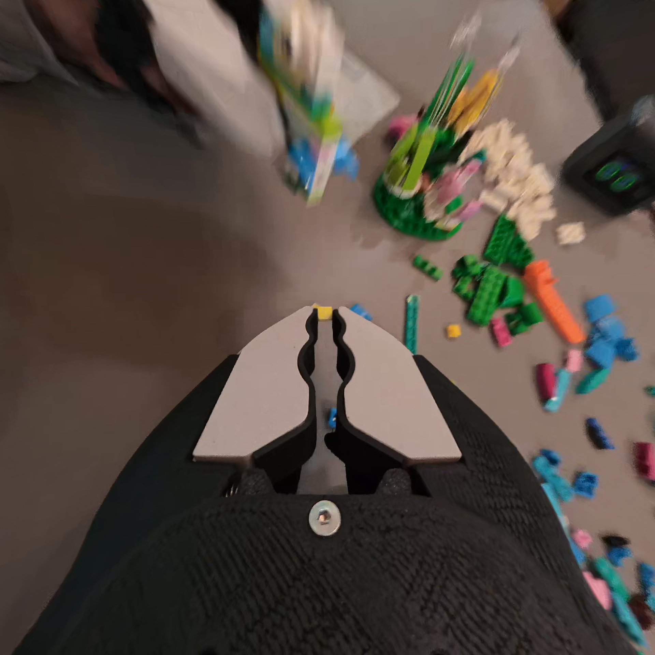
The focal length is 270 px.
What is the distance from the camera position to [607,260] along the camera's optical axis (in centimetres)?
25.9

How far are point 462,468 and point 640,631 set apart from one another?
0.251 m

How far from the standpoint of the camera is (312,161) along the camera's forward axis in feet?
0.325

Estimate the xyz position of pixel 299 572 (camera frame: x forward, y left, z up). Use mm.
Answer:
(43, 5, -39)

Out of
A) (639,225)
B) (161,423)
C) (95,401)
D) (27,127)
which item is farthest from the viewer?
(639,225)

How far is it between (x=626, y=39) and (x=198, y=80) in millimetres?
577

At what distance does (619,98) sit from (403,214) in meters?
0.416

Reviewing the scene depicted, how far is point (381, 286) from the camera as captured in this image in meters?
0.200

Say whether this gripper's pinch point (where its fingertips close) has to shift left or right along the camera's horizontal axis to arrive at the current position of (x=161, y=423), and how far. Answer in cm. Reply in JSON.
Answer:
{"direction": "left", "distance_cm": 4.3}

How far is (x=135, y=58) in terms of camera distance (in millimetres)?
105

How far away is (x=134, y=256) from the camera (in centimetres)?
16.7

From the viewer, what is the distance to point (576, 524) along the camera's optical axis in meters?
0.189

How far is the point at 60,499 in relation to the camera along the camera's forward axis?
0.132 metres

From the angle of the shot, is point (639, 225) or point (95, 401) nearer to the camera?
point (95, 401)

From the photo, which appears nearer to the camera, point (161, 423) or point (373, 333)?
point (161, 423)

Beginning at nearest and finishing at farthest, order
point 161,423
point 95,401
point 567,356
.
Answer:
1. point 161,423
2. point 95,401
3. point 567,356

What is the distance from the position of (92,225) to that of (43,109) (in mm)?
87

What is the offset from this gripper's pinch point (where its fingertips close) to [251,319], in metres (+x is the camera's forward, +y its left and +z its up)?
(0.029, 0.047, -0.003)

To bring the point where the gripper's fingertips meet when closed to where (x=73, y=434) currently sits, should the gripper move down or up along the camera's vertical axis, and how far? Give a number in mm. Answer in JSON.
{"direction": "down", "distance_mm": 62}

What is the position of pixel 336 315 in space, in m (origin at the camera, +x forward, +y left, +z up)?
(0.119, -0.004, 0.005)

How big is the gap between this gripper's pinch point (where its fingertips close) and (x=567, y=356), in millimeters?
207

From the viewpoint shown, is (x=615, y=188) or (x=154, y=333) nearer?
(x=154, y=333)

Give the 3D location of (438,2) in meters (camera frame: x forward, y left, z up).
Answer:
(0.294, -0.119, 0.348)

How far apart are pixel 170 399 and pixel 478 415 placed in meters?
0.151

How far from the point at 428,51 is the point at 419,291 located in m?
0.258

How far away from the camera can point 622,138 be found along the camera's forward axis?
226 mm

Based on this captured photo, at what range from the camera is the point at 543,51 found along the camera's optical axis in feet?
1.045
